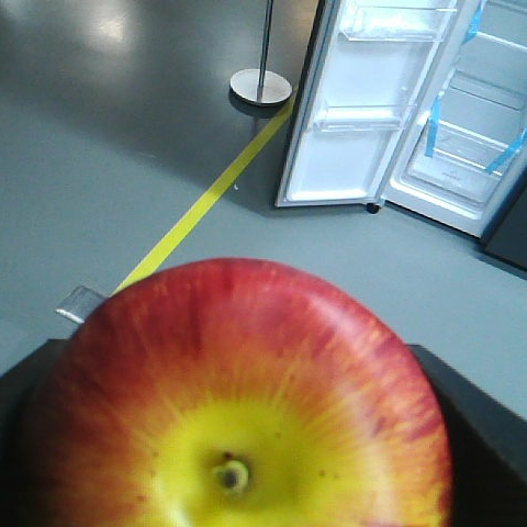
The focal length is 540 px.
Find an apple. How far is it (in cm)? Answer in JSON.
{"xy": [228, 394], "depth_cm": 8.5}
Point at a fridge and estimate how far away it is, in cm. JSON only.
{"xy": [430, 99], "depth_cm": 164.3}
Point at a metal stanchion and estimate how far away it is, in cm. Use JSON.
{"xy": [259, 87], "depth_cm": 234.9}
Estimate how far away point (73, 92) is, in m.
2.25
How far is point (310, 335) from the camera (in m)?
0.09
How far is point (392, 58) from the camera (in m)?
1.46
